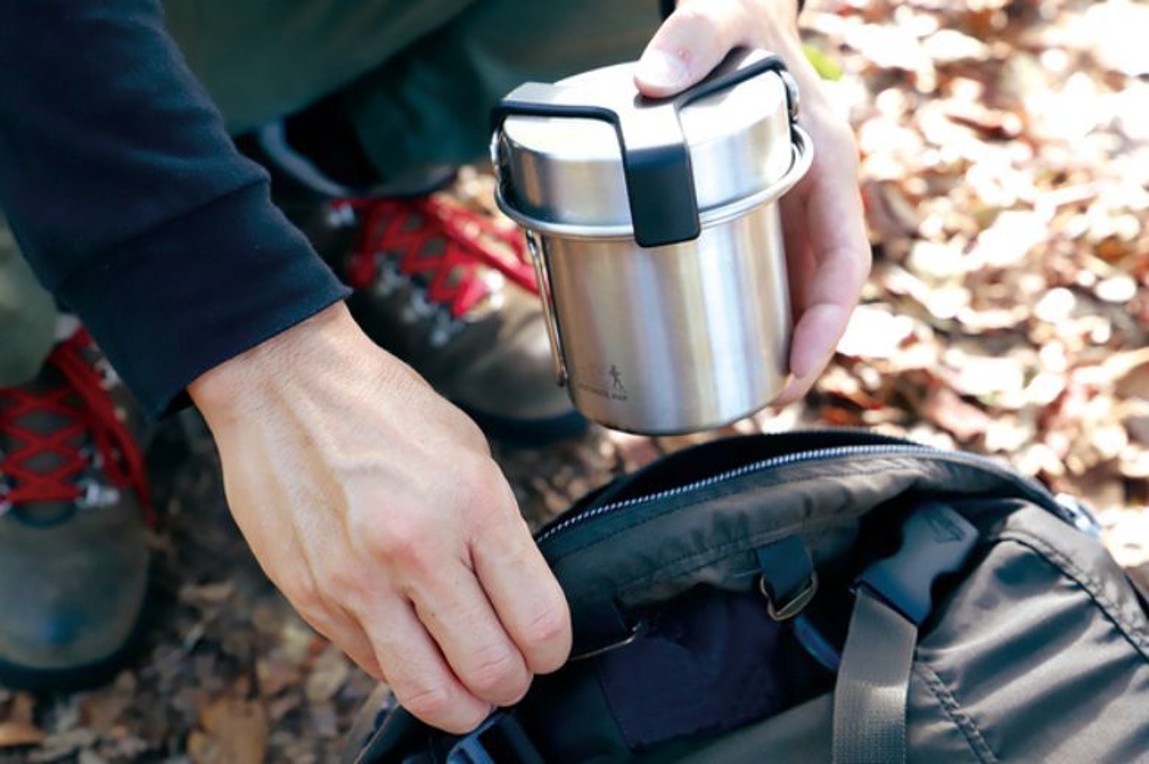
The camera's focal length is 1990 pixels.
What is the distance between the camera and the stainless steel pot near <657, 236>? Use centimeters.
around 70 centimeters
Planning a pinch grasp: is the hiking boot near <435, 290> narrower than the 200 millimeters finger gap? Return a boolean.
true
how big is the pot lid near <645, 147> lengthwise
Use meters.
around 0.10 meters
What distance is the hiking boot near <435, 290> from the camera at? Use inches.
around 43 inches
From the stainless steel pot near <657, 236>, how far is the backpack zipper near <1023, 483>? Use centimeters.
around 20 centimeters
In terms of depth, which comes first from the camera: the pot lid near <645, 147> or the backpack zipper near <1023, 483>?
the pot lid
